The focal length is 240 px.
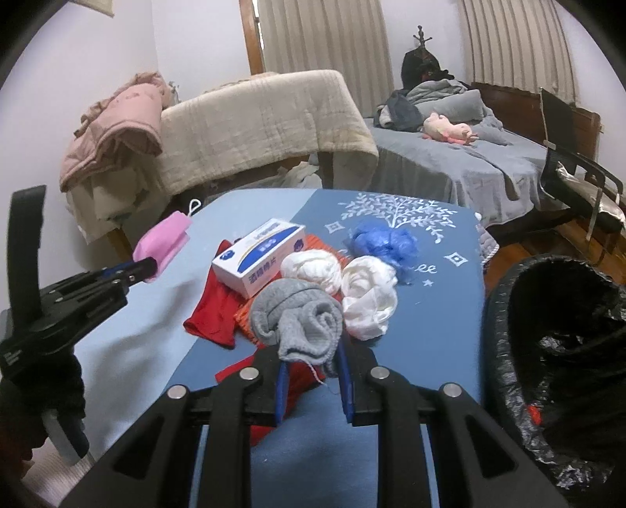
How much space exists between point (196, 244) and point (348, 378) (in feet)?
1.308

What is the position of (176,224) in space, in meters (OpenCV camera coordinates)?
(-0.142, -0.043, 0.218)

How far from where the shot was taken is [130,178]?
1.737ft

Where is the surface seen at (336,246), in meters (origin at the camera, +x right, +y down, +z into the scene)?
(0.033, -0.027, 0.333)

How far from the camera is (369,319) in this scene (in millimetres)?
191

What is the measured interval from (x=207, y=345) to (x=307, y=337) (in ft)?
0.575

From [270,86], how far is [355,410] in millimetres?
740

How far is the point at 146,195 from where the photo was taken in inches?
24.45

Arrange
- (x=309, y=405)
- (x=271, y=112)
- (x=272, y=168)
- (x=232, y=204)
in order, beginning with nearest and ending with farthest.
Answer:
(x=309, y=405), (x=232, y=204), (x=271, y=112), (x=272, y=168)

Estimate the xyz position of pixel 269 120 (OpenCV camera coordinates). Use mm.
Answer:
(-125, -419, 596)

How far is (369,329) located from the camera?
19.1cm

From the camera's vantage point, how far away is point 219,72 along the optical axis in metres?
1.734

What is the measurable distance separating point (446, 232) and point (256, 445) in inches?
14.11

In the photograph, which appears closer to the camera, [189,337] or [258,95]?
[189,337]

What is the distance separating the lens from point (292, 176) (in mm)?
2056

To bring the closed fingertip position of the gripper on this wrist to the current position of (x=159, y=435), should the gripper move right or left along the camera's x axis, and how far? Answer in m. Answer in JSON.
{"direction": "left", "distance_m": 0.043}

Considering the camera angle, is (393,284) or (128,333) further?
(128,333)

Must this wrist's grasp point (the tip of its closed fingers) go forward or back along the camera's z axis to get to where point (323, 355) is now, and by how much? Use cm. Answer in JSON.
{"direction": "back", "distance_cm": 3.5}

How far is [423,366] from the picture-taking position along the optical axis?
179mm

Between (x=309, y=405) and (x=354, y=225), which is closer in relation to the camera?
(x=309, y=405)

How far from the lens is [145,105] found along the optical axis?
0.409m

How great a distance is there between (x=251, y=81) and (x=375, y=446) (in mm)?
803

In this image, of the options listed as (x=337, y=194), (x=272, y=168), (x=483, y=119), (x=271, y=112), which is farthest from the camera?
(x=272, y=168)

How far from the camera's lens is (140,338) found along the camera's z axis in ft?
0.783

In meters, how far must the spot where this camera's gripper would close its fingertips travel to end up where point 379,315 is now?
0.086

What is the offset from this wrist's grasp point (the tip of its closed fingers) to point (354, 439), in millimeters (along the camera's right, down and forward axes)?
(30, 93, 13)

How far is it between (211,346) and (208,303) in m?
0.057
